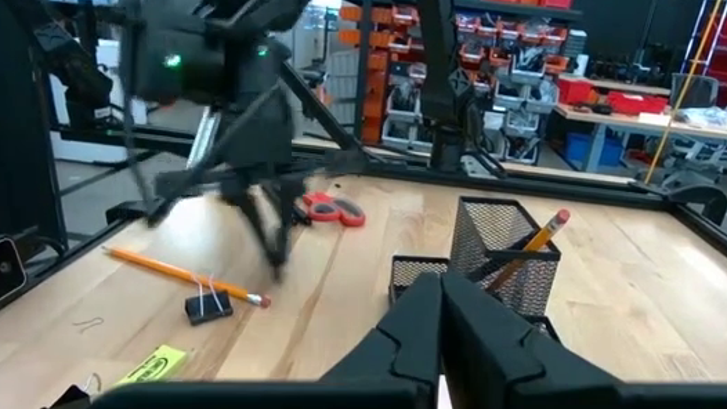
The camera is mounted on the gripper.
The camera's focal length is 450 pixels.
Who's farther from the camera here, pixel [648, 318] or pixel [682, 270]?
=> Pixel [682, 270]
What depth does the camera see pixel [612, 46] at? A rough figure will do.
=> About 338 cm
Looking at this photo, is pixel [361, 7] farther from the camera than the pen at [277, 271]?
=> Yes
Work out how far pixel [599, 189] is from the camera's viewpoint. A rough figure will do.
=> About 69 cm
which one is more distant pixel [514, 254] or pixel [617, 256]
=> Pixel [617, 256]
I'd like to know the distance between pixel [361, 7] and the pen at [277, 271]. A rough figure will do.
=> About 209 cm
